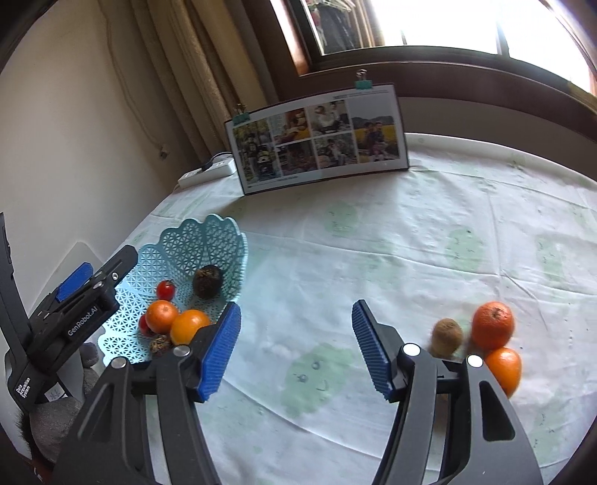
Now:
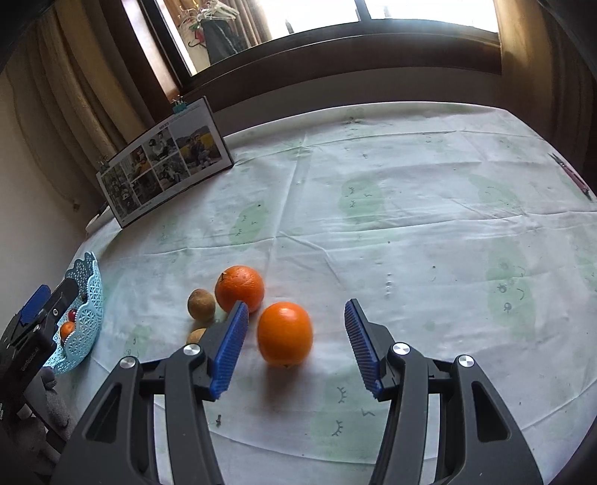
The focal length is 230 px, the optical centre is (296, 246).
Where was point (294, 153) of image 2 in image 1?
[479, 183]
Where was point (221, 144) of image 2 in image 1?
[402, 143]
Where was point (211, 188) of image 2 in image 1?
[393, 188]
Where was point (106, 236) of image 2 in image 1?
[214, 197]
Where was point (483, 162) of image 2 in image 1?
out of view
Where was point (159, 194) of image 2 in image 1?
[312, 171]
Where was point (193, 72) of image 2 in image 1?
[322, 52]
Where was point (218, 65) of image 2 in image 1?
[356, 52]
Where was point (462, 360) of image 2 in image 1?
on the gripper
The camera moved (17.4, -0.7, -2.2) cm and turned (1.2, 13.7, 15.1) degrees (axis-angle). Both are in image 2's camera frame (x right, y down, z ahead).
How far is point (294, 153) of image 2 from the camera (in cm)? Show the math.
Match in image 1: (479, 183)
Lens distortion: too large to triangulate
Depth by eye ≈ 32.6 cm
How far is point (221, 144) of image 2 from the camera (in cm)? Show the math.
Match in image 1: (402, 143)
Lens distortion: too large to triangulate
Depth by eye ≈ 35.7 cm
